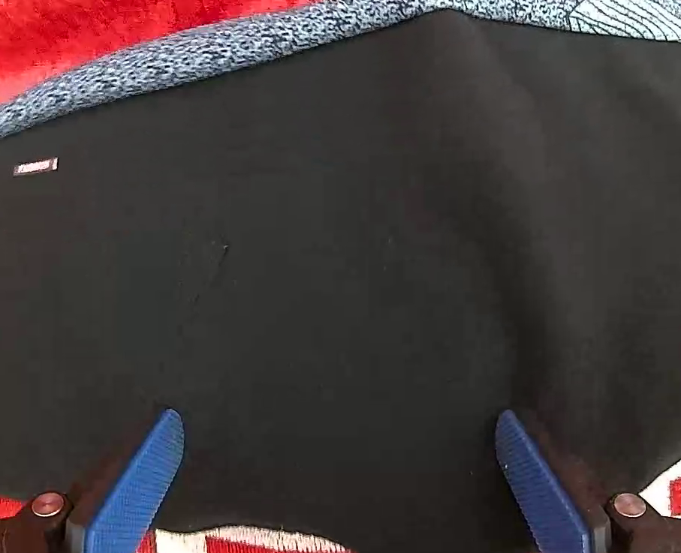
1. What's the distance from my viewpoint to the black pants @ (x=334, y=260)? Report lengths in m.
The depth is 0.138 metres.
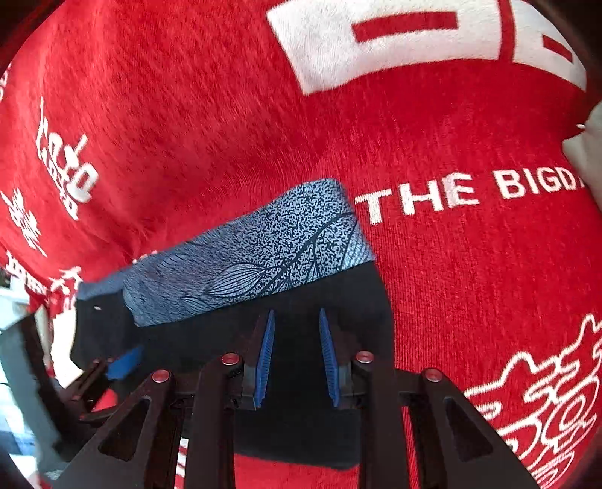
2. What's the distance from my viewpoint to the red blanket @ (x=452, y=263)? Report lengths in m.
The depth is 0.112 metres.
